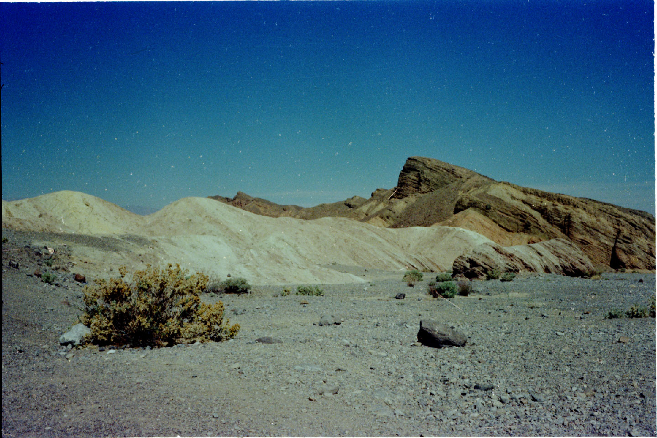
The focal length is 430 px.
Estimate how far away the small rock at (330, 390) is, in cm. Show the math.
Opposite edges: (319, 390), (338, 390)
True span ≈ 22.6 cm
Span in the image = 338 - 319 = 19 px
Depth = focal length × true span / span in the image = 430 × 22.6 / 19 = 511.5 cm
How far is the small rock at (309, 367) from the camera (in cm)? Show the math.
Opposite edges: (294, 368), (321, 368)
True span ≈ 36.6 cm
Span in the image = 321 - 294 = 27 px
Depth = focal length × true span / span in the image = 430 × 36.6 / 27 = 582.9 cm
